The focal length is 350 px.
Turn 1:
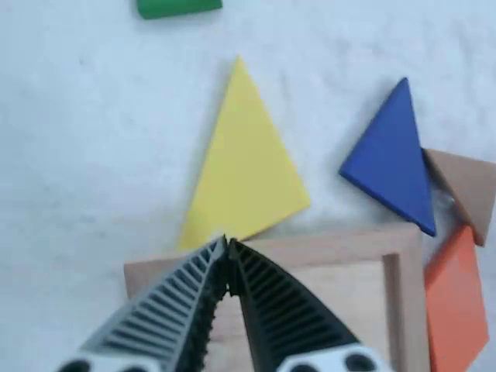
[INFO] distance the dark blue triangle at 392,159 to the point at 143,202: 10.6 centimetres
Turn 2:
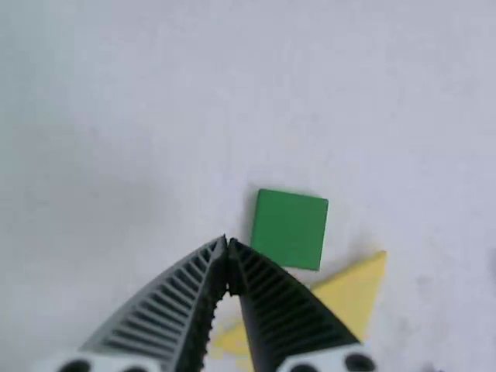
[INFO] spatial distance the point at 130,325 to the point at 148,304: 0.7 centimetres
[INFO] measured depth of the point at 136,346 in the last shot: 8.4 centimetres
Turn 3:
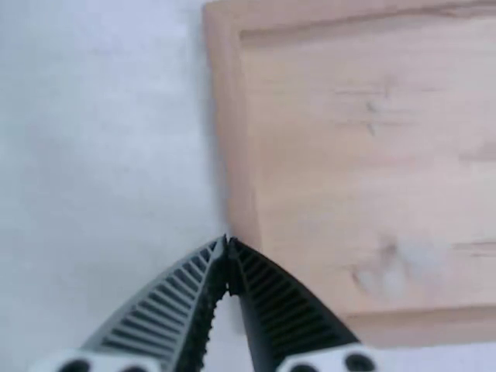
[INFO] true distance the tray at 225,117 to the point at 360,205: 5.4 centimetres
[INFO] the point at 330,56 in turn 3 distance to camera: 10.4 centimetres
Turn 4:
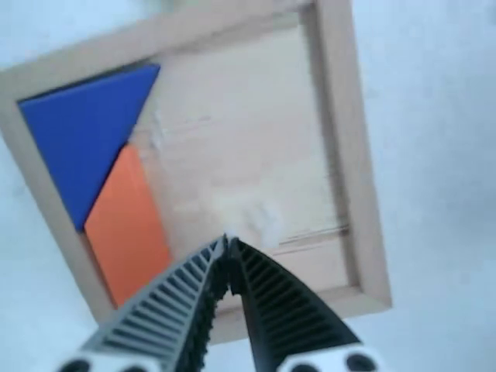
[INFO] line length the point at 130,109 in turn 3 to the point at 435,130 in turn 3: 9.7 centimetres
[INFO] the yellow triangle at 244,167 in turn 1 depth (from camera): 14.6 centimetres
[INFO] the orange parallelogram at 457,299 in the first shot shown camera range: 15.2 centimetres
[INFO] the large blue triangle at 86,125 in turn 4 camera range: 11.8 centimetres
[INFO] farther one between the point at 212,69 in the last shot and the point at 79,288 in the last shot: The point at 79,288 in the last shot
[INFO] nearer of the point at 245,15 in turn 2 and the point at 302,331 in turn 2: The point at 302,331 in turn 2
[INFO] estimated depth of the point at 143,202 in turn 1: 15.2 centimetres
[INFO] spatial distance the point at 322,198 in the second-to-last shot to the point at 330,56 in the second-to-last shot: 4.5 centimetres
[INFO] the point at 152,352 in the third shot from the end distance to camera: 8.2 centimetres
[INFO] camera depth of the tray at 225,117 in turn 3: 11.4 centimetres
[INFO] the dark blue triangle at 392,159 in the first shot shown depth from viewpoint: 14.5 centimetres
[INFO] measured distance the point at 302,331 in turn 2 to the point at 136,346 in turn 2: 4.0 centimetres
